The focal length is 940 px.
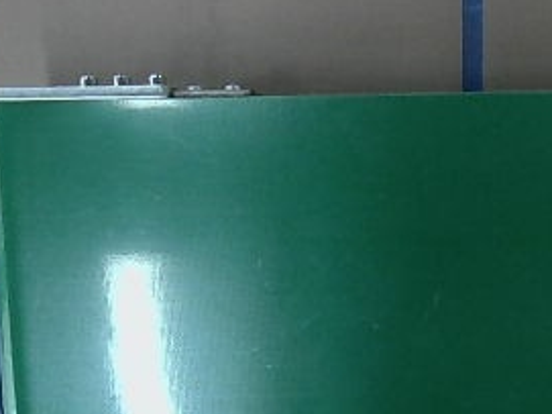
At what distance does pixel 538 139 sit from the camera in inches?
15.43

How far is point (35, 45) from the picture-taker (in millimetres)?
474

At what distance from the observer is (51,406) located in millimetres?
411

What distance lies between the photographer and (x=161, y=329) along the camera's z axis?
40.7 cm

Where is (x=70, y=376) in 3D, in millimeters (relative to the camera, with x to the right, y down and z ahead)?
(-89, 74, 410)

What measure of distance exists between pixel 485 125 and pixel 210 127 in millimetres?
114

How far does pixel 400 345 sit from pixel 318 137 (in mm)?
95

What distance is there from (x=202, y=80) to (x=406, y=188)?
0.13 meters

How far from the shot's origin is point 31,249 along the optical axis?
0.41m

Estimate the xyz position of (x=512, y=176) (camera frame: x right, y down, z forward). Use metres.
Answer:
(0.099, -0.013, 0.394)

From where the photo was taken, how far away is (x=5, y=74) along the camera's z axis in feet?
1.56

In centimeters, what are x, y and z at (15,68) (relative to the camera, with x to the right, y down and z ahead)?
(-12.5, -6.6, 47.5)

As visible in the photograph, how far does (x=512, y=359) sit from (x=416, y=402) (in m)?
0.04

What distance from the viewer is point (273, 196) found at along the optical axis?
1.319 feet

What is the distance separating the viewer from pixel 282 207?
40.2 cm

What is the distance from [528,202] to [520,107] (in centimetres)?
4.0

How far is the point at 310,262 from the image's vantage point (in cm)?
40.2
